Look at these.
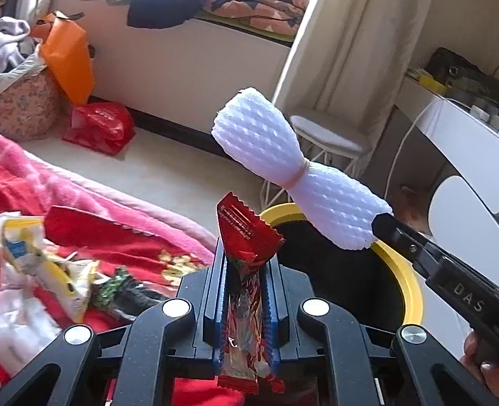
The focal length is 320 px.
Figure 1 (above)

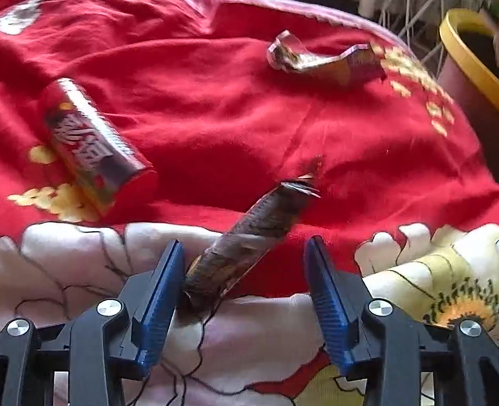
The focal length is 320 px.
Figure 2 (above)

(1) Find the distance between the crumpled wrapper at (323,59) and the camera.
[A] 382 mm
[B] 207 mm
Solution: B
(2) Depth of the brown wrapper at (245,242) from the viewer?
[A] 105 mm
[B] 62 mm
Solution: A
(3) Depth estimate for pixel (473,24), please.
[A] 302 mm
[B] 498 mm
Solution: A
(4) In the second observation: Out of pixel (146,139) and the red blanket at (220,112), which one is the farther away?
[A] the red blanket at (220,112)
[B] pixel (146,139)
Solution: A
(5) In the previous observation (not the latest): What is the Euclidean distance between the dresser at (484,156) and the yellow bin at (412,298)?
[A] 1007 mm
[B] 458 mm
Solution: B
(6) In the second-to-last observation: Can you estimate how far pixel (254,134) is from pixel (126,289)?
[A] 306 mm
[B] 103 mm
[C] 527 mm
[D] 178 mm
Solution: D
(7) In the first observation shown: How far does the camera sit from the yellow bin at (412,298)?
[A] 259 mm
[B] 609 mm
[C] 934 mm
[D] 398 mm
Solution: D
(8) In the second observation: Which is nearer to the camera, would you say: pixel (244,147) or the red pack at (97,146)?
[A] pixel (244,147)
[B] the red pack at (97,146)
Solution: B
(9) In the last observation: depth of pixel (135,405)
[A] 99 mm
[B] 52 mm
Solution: A
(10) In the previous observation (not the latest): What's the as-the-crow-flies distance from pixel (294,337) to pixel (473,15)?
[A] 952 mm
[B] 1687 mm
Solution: B
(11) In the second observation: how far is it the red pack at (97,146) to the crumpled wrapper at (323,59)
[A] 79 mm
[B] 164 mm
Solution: B
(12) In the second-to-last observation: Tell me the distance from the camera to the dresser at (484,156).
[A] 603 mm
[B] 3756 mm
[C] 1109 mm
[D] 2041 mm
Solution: A
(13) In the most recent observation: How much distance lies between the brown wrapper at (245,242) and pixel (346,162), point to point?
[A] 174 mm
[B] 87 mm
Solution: B
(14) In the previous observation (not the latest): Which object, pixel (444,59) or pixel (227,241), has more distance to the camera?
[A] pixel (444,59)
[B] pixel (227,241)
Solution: A
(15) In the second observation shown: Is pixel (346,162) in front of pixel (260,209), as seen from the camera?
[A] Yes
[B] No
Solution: B
